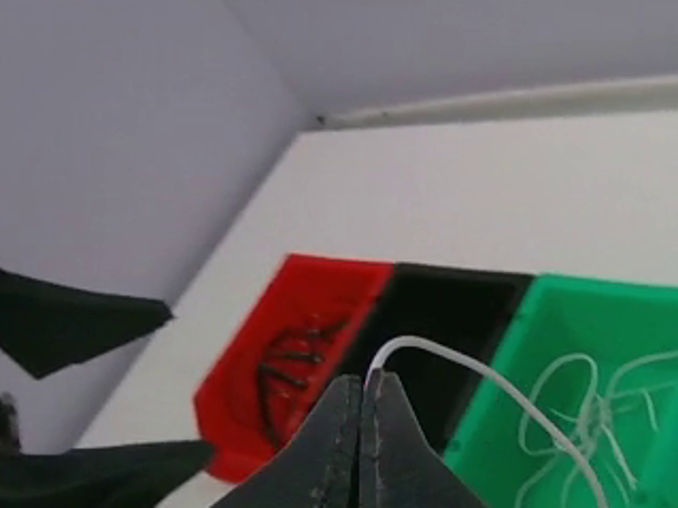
[INFO] the spot at pixel (428, 364) camera depth: 0.606m
[INFO] greater camera distance (the spot at pixel (579, 307), the spot at pixel (468, 54)): the spot at pixel (468, 54)
[INFO] greater camera distance (the spot at pixel (356, 343), the spot at pixel (466, 222)): the spot at pixel (466, 222)
[INFO] straight-line distance the spot at pixel (428, 364) to the spot at pixel (466, 222): 0.153m
[INFO] depth of the spot at pixel (513, 9): 0.729m
[INFO] Euclidean the spot at pixel (579, 307)–the spot at pixel (356, 343): 0.154m
[INFO] range to the spot at pixel (606, 137): 0.676m
